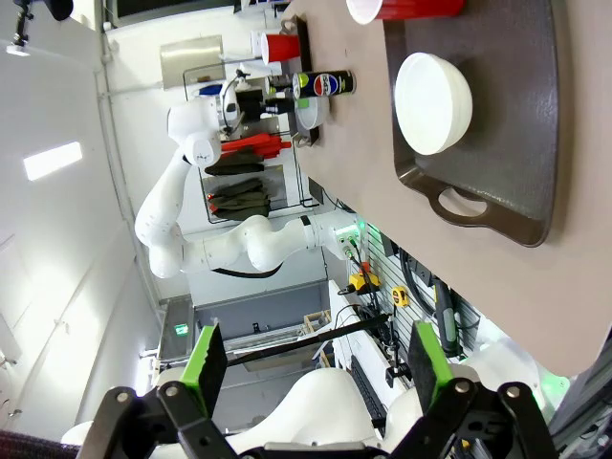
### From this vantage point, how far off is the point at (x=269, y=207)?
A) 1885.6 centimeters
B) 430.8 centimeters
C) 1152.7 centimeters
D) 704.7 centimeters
B

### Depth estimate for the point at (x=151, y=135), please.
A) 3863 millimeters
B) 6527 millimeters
A

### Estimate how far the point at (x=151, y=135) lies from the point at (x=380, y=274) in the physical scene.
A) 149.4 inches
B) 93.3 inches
A

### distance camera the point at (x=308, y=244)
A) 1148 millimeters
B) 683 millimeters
A

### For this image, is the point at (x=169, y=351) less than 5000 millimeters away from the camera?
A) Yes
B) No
A

